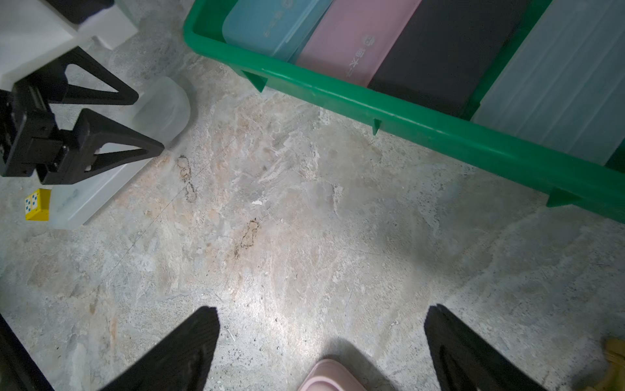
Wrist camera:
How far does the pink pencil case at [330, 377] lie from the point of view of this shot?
Depth: 151 mm.
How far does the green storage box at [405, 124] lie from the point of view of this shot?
Depth: 134 mm.
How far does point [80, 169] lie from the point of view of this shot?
Depth: 197 mm.
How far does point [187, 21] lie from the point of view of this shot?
Depth: 197 mm.
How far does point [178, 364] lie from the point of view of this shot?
Depth: 76 mm.
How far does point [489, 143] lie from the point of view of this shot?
Depth: 117 mm.
